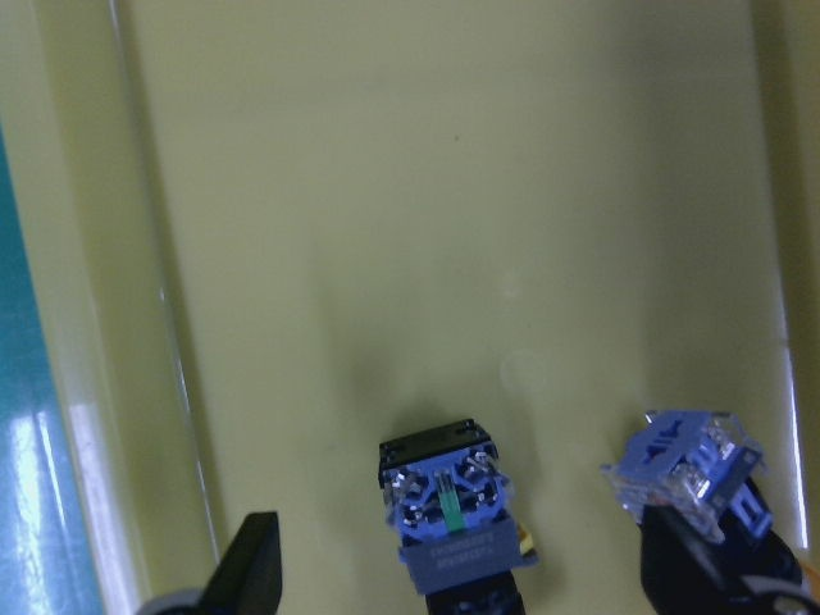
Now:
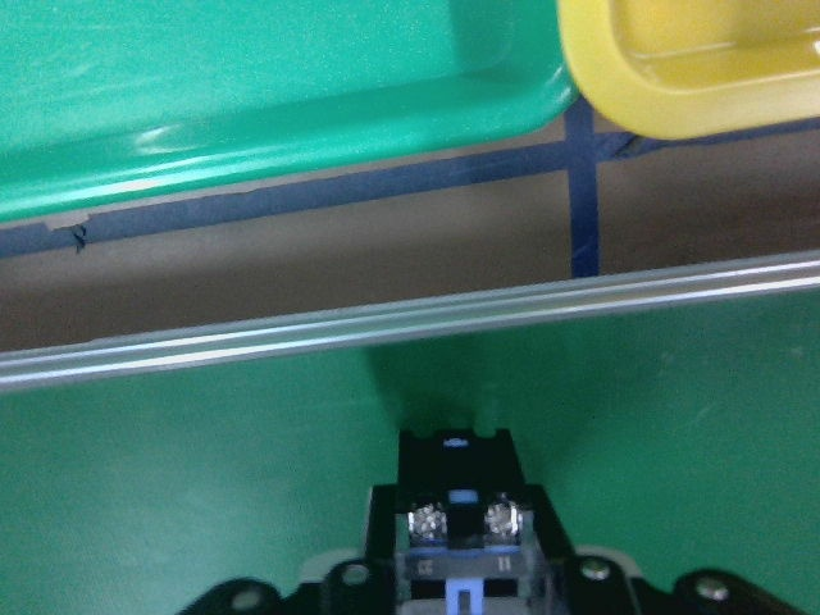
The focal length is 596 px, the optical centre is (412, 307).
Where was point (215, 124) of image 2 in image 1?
out of view
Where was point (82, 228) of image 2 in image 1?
out of view
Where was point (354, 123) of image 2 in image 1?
out of view
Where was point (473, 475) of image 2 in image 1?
moved
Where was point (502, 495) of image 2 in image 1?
moved
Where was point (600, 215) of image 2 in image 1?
out of view
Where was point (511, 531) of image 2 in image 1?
moved
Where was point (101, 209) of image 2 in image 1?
out of view
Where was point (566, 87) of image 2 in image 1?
out of view
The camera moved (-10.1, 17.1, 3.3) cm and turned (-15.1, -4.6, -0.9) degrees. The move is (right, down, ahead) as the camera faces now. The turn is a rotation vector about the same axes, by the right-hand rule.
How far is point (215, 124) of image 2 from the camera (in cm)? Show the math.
Same point in image 1: out of view, so can't triangulate
Depth by eye: about 19.5 cm
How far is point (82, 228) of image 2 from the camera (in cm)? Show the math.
Same point in image 1: out of view, so can't triangulate
Depth by eye: about 21.1 cm
